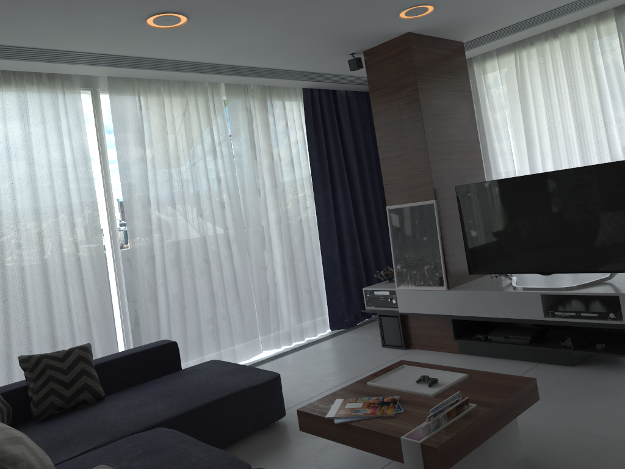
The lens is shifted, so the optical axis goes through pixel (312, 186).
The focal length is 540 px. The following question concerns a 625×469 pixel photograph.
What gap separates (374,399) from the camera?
98.9 inches

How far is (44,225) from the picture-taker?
3.95 metres

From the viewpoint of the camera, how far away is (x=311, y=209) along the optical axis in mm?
5620

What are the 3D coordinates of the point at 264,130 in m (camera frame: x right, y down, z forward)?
(-0.47, -0.55, 5.32)

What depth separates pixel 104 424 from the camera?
2.78m

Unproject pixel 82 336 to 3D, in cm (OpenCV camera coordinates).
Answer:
(-171, 111, 401)

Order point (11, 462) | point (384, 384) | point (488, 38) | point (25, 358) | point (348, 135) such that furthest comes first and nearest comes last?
point (348, 135) > point (488, 38) > point (25, 358) > point (384, 384) > point (11, 462)

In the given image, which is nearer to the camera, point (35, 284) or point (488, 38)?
point (35, 284)

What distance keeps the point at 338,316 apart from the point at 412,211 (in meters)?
1.80

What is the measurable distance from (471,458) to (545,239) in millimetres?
1960

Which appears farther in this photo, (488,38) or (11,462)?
(488,38)

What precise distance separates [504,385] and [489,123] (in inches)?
137

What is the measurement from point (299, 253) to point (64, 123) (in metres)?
2.48

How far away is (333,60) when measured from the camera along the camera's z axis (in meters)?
4.78

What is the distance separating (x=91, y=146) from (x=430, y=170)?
271 cm

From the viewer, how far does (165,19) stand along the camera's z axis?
3.30m

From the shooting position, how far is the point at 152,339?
4.30 meters

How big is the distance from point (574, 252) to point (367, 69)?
218 centimetres

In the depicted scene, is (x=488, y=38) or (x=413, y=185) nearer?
(x=413, y=185)

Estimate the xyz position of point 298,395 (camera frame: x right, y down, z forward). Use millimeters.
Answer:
(-100, 1462, 3772)

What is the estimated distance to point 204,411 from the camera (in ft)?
9.68

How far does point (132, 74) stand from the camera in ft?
14.2

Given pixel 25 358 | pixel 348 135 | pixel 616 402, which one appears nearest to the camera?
pixel 616 402
